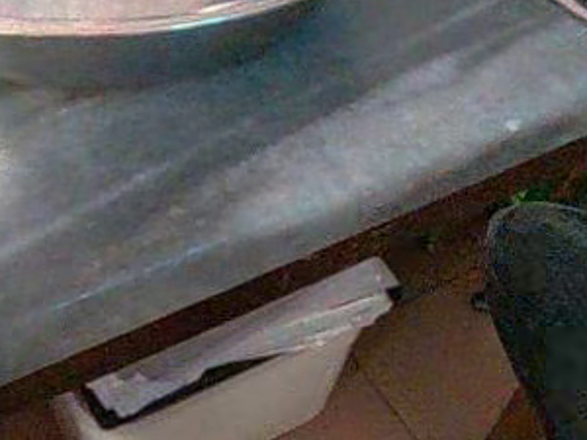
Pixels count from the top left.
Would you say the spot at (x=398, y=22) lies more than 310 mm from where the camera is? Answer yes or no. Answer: No
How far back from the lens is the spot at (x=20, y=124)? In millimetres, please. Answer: 170 mm
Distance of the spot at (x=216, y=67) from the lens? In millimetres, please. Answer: 190 mm
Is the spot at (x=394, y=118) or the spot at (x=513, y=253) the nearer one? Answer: The spot at (x=513, y=253)
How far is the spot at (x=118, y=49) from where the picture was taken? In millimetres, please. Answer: 163 mm
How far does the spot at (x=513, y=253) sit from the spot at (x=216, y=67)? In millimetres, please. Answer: 107 mm
